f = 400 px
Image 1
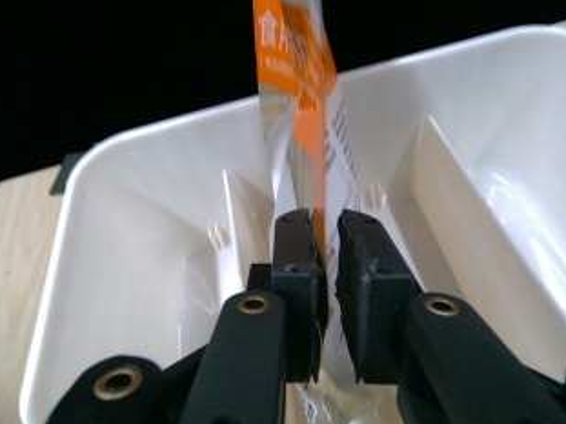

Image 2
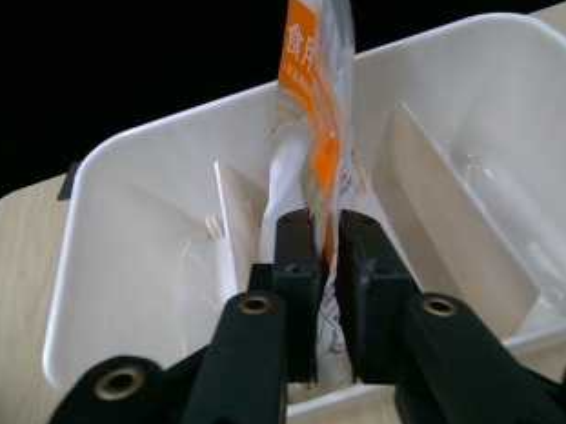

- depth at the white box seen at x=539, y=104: 193 millimeters
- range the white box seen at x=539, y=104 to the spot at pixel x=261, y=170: 149 millimeters
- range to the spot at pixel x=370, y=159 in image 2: 248 millimeters
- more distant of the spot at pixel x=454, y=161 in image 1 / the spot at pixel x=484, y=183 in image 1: the spot at pixel x=484, y=183 in image 1
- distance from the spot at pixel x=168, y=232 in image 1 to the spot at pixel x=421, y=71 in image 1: 158 millimeters
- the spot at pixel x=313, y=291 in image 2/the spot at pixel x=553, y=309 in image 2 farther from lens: the spot at pixel x=553, y=309 in image 2
